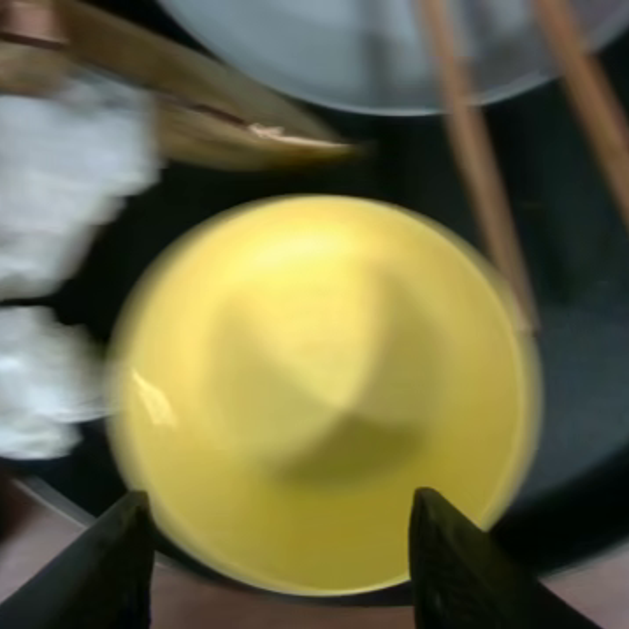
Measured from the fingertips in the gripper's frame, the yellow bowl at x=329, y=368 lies 1.7 centimetres right, 3.6 centimetres down and 10.8 centimetres forward.
